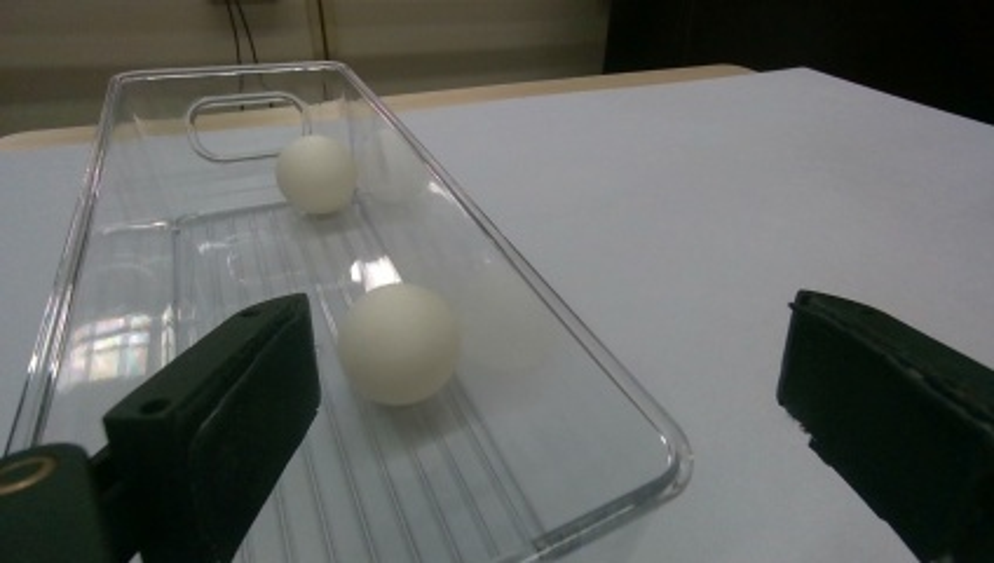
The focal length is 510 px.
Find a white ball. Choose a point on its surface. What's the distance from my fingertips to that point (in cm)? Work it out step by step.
Where the fingertips would meet: at (540, 315), depth ≈ 11.4 cm
White ball: at (399, 334), depth ≈ 15.8 cm
Ahead = object depth − fingertip depth = 15.8 − 11.4 = 4.4 cm
Right of the fingertips ≈ -4.0 cm
Down from the fingertips ≈ 0.9 cm
Straight-line distance = √(ahead² + right² + down²) = √(4.4² + (-4.0)² + 0.9²) = 6.0 cm
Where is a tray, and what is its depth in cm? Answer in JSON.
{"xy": [491, 475], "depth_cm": 16.4}
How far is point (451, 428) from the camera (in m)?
0.177
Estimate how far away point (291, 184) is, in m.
0.255
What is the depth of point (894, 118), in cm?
48.5
